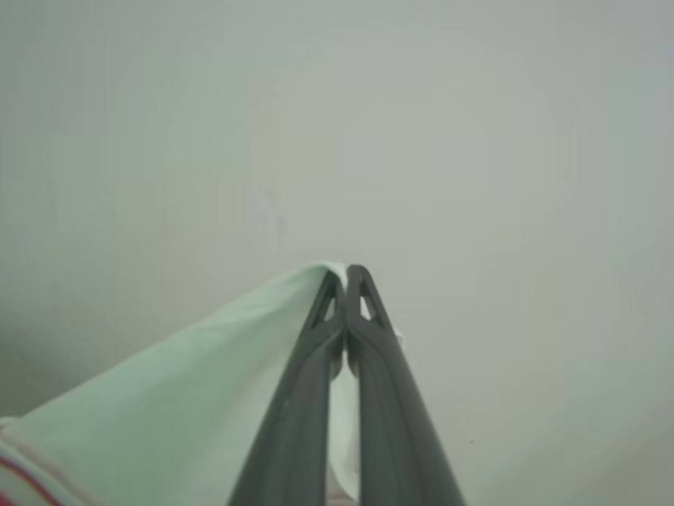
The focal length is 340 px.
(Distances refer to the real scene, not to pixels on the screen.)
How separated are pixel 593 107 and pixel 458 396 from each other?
1.750ft

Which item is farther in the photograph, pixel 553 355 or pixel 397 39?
pixel 553 355

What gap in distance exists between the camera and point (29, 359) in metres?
0.40

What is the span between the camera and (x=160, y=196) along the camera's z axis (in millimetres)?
402

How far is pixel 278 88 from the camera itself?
16.28 inches

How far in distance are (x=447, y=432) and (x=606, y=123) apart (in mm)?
600

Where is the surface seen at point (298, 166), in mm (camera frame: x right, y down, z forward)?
(-49, -112, 442)

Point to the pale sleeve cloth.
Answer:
[171,407]

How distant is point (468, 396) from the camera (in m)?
0.61

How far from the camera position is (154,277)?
0.42 m

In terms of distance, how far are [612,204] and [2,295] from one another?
2.995 ft

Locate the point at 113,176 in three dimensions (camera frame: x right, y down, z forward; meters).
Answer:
(-0.253, -0.088, 0.383)

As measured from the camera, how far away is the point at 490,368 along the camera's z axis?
23.87 inches

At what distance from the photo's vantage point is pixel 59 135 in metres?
0.36

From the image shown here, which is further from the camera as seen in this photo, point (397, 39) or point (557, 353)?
point (557, 353)

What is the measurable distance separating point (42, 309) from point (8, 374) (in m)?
0.10

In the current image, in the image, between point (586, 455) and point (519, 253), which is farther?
point (586, 455)

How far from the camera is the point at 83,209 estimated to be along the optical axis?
382mm
